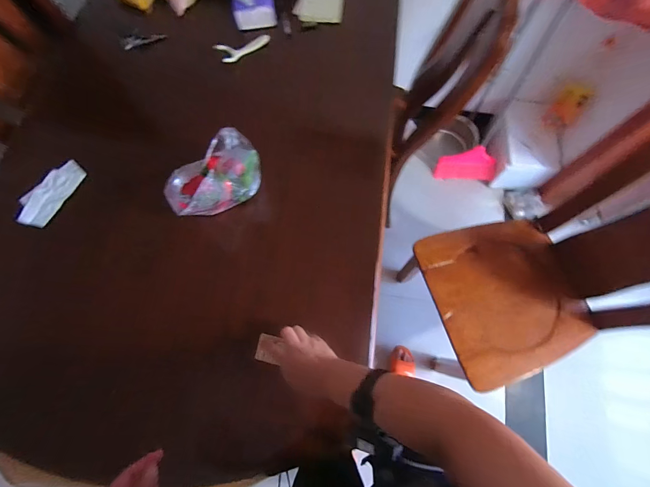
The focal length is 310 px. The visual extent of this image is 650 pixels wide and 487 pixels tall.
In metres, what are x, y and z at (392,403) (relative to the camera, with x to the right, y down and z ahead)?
(0.081, 0.191, 0.367)

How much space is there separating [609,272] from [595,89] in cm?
75.4

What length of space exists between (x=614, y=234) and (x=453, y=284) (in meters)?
0.40

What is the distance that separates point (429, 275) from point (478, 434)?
65.5 centimetres

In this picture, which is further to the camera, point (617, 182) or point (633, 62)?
point (633, 62)

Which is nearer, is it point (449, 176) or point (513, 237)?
point (513, 237)

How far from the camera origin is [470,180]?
1.43 m

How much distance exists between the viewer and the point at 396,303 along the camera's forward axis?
51.77 inches

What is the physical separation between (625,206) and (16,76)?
1697mm

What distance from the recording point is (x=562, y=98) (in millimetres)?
1199

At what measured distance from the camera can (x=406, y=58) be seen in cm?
100.4

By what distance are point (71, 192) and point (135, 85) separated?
33.5 cm

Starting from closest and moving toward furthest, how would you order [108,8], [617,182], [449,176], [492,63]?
[492,63] → [617,182] → [108,8] → [449,176]

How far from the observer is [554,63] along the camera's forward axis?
3.434 ft

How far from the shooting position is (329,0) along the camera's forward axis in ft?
2.66

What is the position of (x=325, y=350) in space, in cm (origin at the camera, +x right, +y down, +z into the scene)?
(0.0, 17.6, 50.5)

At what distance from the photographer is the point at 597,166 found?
3.451ft

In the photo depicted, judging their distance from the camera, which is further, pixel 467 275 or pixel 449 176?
pixel 449 176

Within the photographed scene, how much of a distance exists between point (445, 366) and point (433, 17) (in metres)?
1.20

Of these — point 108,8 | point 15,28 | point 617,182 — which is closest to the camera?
point 617,182

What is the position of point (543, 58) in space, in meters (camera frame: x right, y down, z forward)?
(0.739, -0.626, 1.040)

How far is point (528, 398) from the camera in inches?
45.76

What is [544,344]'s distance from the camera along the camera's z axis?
33.64 inches
